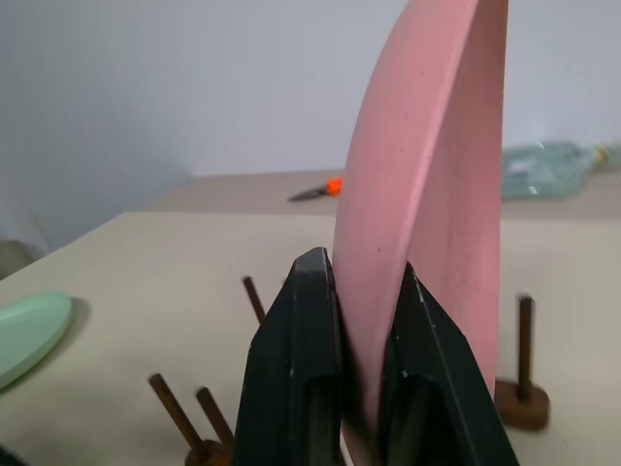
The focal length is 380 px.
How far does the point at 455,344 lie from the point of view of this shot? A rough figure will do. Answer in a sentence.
The point at 455,344 sits about 62 millimetres away.
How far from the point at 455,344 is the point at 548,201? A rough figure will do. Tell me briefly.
Around 438 millimetres, point to point.
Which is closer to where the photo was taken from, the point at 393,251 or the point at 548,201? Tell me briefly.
The point at 393,251, it seems.
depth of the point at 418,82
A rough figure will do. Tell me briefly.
Roughly 64 millimetres from the viewpoint.
